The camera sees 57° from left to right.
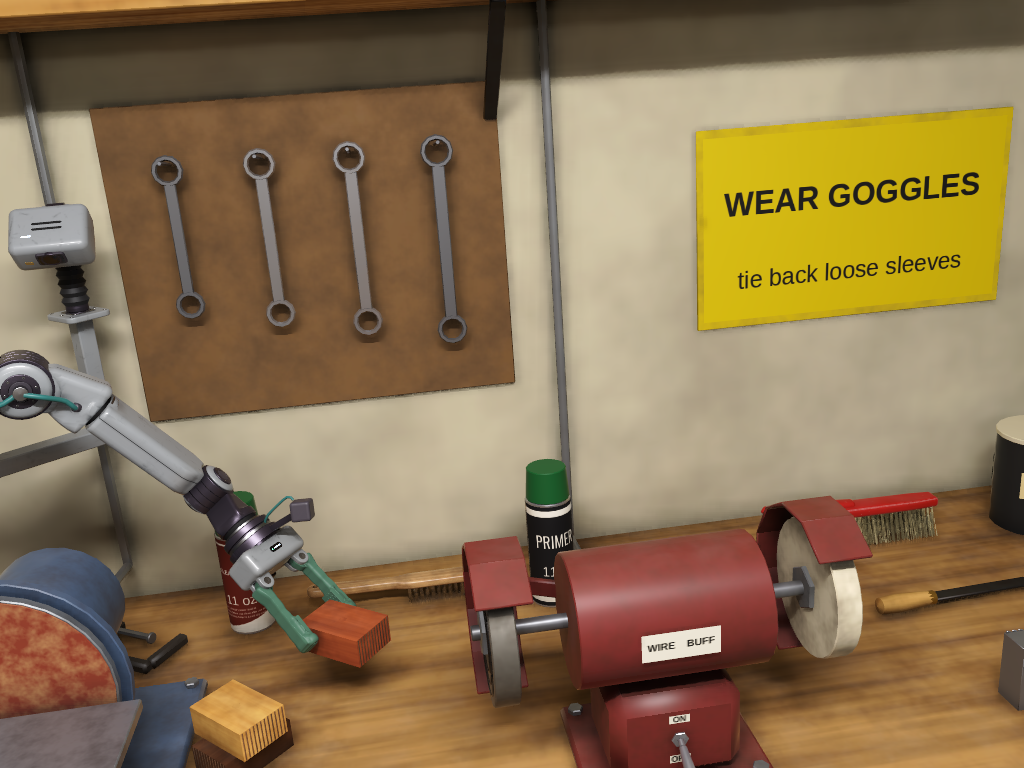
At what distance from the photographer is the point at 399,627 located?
51.52 inches

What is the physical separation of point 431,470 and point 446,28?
647mm

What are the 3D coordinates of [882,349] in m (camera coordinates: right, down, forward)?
(0.598, -0.056, 1.508)

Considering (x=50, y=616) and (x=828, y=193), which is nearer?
(x=50, y=616)

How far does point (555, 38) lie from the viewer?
1.296 metres

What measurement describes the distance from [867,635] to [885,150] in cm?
71.2

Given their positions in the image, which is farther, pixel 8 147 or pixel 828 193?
pixel 828 193

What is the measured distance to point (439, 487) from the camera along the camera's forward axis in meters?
1.466

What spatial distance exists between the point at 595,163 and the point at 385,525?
0.641 metres

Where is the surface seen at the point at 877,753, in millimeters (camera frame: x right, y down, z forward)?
(394, 398, 1006)

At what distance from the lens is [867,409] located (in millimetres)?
1536

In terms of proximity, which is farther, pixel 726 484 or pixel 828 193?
pixel 726 484

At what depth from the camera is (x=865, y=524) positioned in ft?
4.728

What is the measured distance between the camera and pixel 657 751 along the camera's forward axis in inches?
37.77

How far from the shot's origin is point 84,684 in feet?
3.138

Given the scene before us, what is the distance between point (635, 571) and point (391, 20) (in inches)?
31.68

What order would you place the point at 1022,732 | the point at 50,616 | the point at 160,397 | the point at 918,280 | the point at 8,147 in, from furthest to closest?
the point at 918,280, the point at 160,397, the point at 8,147, the point at 1022,732, the point at 50,616

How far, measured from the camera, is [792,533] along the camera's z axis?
101.7cm

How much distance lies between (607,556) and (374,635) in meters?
0.321

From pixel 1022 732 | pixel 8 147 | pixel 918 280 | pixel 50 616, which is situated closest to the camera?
pixel 50 616

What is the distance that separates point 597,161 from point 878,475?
722mm

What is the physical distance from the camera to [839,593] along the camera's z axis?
925 millimetres

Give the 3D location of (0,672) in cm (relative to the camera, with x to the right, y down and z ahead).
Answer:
(-51.4, 29.0, 93.9)
